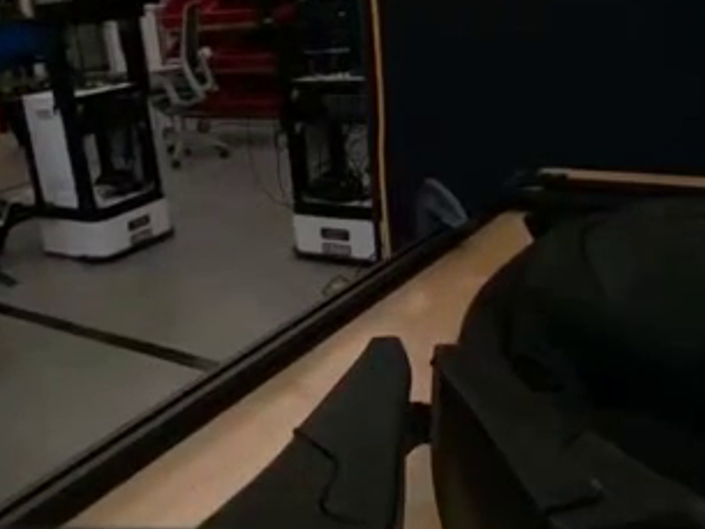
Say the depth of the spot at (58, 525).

390 mm

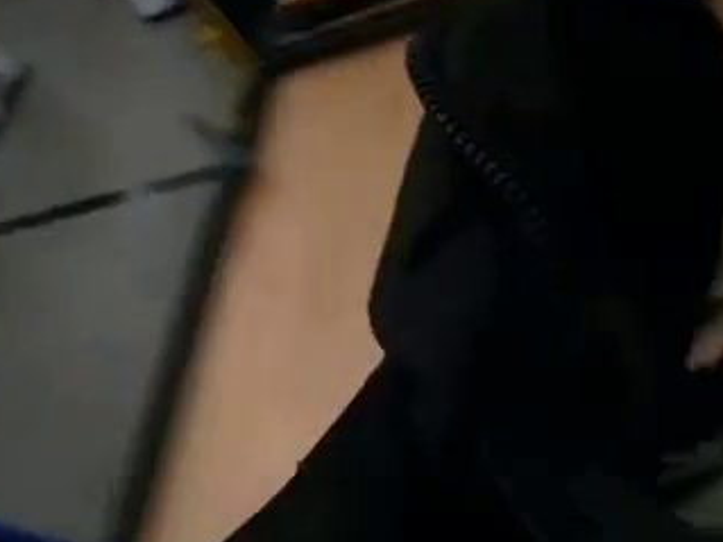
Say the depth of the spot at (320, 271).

565 mm

